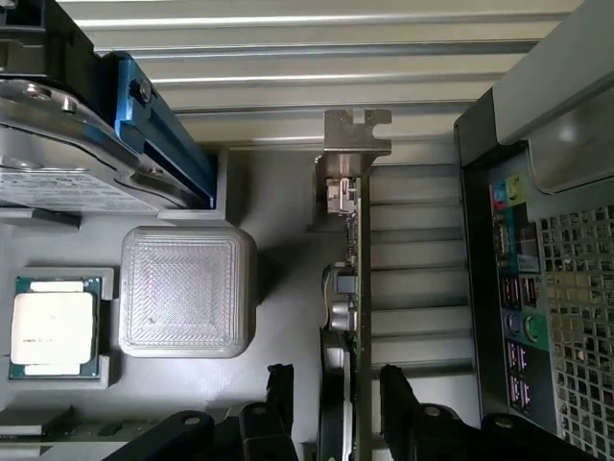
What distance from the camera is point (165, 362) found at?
21.4 cm

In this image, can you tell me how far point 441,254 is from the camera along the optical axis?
23.0 cm

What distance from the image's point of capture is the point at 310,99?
238 millimetres

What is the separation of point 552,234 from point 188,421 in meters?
0.163

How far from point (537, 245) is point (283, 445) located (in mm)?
151

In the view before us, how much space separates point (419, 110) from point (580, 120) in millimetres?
101

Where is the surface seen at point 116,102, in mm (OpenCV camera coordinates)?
(-48, -34, 95)

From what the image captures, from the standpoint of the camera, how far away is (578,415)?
6.12 inches

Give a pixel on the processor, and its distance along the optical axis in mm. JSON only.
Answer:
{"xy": [53, 326], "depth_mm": 201}

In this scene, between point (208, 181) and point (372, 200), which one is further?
point (372, 200)

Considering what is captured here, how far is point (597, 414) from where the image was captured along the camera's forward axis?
146 millimetres

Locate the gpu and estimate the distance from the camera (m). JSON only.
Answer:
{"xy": [353, 279], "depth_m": 0.145}

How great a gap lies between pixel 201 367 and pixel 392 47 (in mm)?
230

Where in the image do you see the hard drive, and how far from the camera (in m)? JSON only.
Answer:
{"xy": [67, 164], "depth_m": 0.115}

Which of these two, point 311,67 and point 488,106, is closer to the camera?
point 488,106

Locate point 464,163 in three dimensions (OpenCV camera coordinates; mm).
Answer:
(90, -40, 213)

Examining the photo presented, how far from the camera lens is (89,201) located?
171mm

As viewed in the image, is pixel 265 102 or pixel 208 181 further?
pixel 265 102

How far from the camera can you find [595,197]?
0.465ft

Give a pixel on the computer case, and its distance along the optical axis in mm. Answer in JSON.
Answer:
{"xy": [566, 288], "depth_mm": 159}

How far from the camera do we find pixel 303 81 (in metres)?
0.239
